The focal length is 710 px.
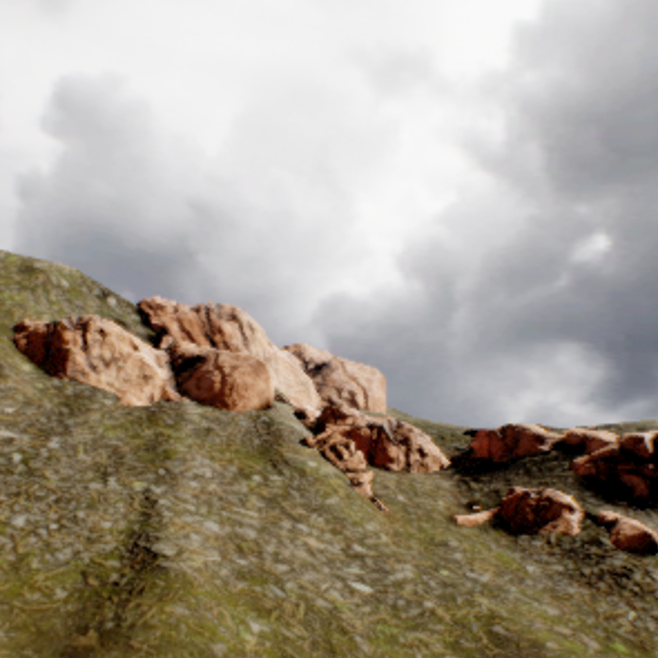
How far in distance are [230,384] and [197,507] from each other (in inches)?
875

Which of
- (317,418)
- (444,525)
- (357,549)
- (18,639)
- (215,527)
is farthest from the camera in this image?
(317,418)

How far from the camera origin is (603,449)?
60236 mm

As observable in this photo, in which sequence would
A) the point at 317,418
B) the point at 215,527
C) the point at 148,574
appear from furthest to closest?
the point at 317,418 → the point at 215,527 → the point at 148,574

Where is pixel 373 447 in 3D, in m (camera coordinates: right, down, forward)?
(4.04, 11.48, 65.11)

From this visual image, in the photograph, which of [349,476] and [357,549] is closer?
[357,549]

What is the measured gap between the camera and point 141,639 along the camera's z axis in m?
30.6

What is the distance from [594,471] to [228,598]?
118 feet

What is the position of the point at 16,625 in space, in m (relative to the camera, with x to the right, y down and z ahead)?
(-14.51, 13.91, 30.73)

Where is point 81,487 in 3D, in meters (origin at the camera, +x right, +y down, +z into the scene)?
(-16.36, 10.75, 45.28)

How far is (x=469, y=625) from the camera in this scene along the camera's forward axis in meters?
38.3

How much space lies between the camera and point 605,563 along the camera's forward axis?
4682 cm

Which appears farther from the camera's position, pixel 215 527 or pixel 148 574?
pixel 215 527

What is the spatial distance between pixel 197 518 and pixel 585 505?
101 ft

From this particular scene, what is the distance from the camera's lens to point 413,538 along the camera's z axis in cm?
4986

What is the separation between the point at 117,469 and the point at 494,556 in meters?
27.2

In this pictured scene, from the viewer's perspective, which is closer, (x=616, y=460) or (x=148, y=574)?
(x=148, y=574)

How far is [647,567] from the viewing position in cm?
4607

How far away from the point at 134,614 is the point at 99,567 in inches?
211

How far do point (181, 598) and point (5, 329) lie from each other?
4606cm

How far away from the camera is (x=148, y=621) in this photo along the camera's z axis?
31.8 metres

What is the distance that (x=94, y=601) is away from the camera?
33357 millimetres

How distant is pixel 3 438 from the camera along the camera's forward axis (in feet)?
163
